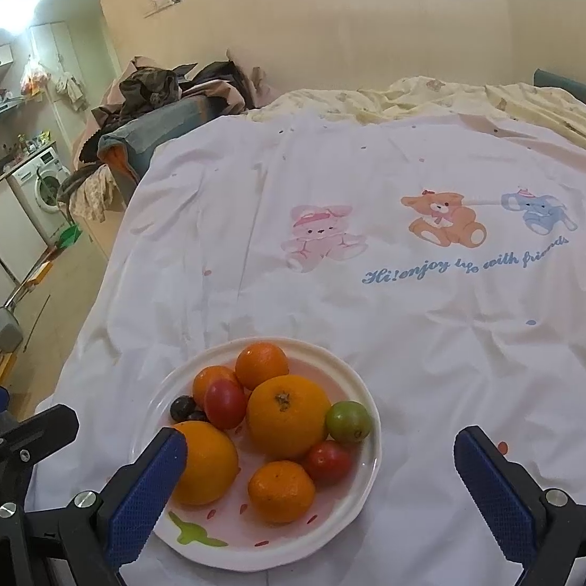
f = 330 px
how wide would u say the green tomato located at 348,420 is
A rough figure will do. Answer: 3 centimeters
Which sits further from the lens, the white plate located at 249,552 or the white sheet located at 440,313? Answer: the white sheet
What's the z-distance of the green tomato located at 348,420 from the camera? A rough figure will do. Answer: 21 centimeters
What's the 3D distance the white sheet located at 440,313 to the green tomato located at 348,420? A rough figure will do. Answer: 15 centimeters
